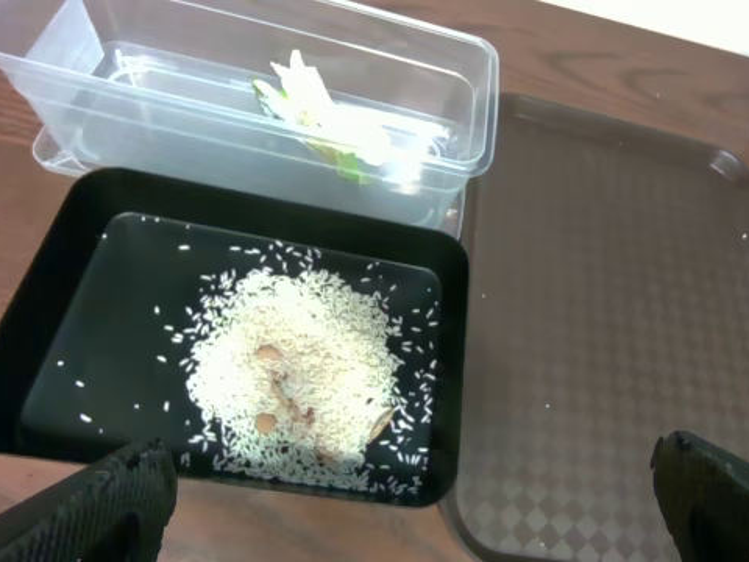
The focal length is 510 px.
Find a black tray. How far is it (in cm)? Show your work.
Location: (80, 333)
Endpoints: (11, 304), (463, 365)
Span in pixels = √((463 − 11)² + (365 − 304)²) = 456 px
Real span ≈ 27.1 cm
Depth = focal length × real span / span in pixels = 510 × 27.1 / 456 = 30.3 cm
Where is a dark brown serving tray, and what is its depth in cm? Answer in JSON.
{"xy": [631, 344], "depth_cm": 40.1}
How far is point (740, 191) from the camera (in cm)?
50.5
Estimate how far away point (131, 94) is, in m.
0.298
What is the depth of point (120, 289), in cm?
34.2
